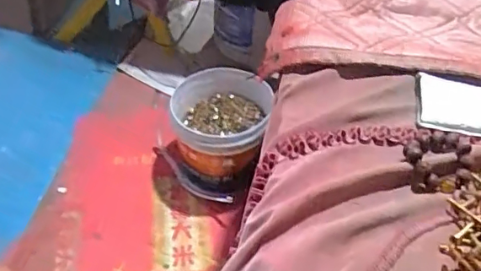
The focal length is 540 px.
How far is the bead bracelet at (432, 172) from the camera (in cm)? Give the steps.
Opposite edges: (404, 160), (472, 160)
True size ≈ 7.7 cm
Size in pixels = 472 - 404 = 68 px
Distance = focal length * true size / size in pixels = 540 * 7.7 / 68 = 61.1 cm
